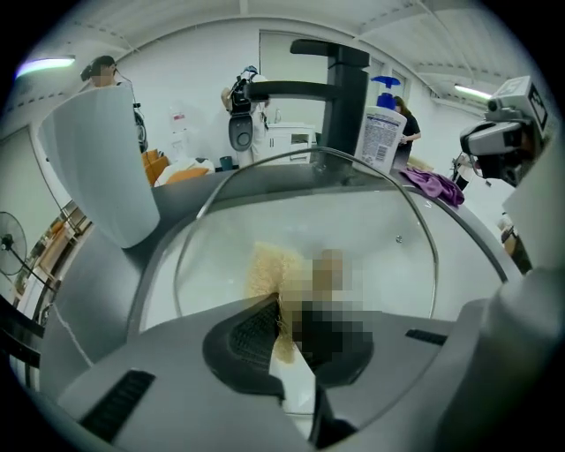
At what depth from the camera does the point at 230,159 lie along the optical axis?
2.181 meters

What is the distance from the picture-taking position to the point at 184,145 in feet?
5.288

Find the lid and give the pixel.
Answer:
[371, 237]

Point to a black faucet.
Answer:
(340, 93)

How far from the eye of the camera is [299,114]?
6.586 feet

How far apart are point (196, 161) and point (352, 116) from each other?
2.244 metres

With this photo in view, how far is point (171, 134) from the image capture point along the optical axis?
147.5cm

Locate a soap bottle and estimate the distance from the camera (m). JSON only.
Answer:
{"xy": [382, 131], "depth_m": 0.153}

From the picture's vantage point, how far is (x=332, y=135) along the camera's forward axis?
0.154 meters

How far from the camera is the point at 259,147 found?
167.0 centimetres

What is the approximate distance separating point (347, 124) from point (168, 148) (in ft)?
9.882

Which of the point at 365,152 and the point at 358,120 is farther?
the point at 365,152

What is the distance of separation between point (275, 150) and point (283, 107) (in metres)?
0.919

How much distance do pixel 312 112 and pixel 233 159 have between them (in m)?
1.764

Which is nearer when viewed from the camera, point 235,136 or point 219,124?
point 235,136

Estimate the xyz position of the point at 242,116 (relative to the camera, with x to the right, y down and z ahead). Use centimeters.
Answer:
(-46.3, -128.2, 125.0)

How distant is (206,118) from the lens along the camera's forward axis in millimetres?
1665

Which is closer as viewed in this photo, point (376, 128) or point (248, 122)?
point (376, 128)

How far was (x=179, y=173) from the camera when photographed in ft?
4.963

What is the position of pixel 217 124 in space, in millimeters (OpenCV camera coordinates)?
(-1090, -1742, 1779)
